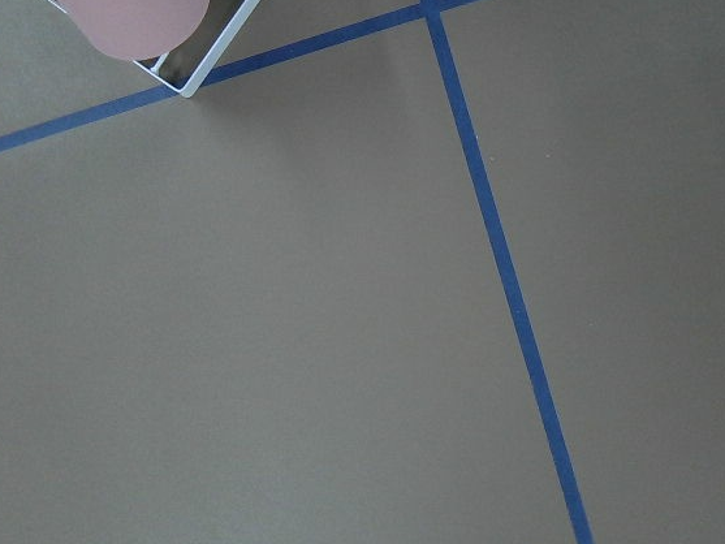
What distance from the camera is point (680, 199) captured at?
37.6 centimetres

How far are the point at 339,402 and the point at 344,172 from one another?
0.152m

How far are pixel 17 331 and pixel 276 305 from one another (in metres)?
0.182

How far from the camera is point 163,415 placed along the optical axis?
0.412 meters

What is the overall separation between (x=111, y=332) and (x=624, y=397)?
1.116 ft

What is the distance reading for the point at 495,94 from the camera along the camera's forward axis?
388 mm

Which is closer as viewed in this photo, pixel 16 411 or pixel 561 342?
pixel 561 342

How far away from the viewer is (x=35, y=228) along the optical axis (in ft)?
1.379

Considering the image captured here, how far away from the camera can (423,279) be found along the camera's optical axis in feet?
1.290

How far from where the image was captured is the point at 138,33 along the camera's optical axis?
0.328m

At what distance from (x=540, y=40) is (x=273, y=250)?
220 millimetres

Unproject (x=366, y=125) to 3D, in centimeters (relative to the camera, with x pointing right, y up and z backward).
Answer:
(0.3, 9.6, -39.7)

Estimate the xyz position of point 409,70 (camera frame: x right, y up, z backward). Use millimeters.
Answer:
(31, 131, -394)

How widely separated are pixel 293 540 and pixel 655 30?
0.405 meters

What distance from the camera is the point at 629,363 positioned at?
38.0cm

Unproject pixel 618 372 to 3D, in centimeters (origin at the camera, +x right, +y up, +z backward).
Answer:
(16.3, -6.4, -38.1)

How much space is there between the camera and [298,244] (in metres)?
0.402

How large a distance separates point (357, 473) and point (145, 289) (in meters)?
0.187

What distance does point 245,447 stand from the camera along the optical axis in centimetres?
40.6

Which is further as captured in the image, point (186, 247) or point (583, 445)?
point (186, 247)
